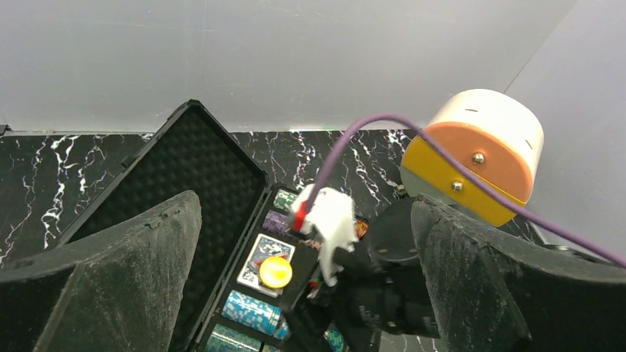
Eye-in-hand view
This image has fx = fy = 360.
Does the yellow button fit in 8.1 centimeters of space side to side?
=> Yes
